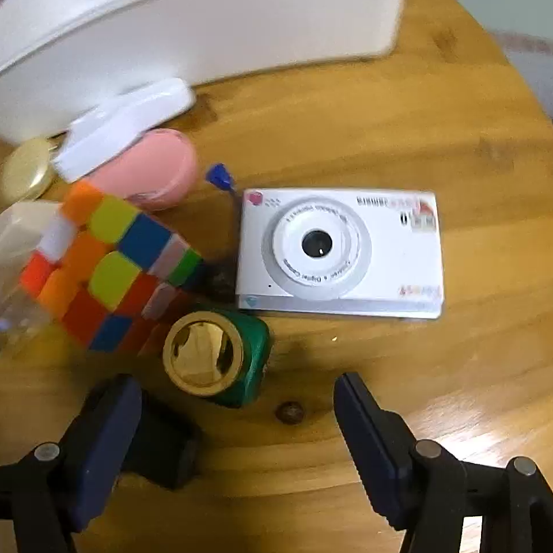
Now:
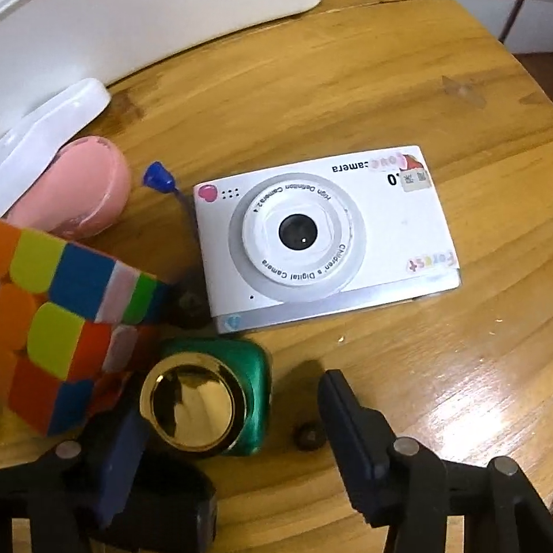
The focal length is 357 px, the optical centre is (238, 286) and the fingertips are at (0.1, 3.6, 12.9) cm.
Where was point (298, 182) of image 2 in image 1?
[326, 205]
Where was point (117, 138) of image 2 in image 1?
[192, 134]
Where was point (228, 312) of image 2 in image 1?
[249, 293]
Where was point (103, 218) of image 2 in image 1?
[169, 198]
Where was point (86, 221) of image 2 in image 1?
[154, 198]
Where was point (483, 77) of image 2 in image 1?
[518, 145]
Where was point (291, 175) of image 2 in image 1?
[322, 198]
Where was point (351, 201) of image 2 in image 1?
[365, 229]
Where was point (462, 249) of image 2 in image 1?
[455, 289]
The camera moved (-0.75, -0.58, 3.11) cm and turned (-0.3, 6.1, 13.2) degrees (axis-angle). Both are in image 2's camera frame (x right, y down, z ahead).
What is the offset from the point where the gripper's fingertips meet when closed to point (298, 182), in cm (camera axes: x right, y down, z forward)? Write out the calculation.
Match in image 1: (326, 205)
Lens distortion: small
Corrected for the turn = (326, 205) rotated by (0.3, -6.1, -13.2) degrees = (266, 191)
Parallax in x = 266 − 298 = -32 px
Pixels from centre = 266 − 238 = 28 px
Depth = (focal length × move right − pixels from centre × move ahead) ÷ parallax = (357 × (-0.75) − 28 × 3.11) ÷ (-32) = (-267.75 − 87.08) ÷ (-32) = -354.83 ÷ (-32) = 11.1 cm
Right of the camera ≈ 1.9 cm
Down from the camera ≈ -3.4 cm
From the fingertips = (right, down, depth) − fingertips = (1.9, -3.4, 11.1) − (0.1, 3.6, 12.9) = (1.8, -7.0, -1.8) cm
Would closing now pinch that exact spot? no
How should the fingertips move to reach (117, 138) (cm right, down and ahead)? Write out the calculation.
Match in image 1: (192, 134)
Lens distortion: too large to triangulate
Estimated depth ≈ 16.3 cm
Right of the camera ≈ -6.2 cm
Down from the camera ≈ -7.5 cm
From the fingertips = (right, down, depth) − fingertips = (-6.2, -7.5, 16.3) − (0.1, 3.6, 12.9) = (-6.3, -11.1, 3.4) cm
Would closing now pinch that exact spot? no
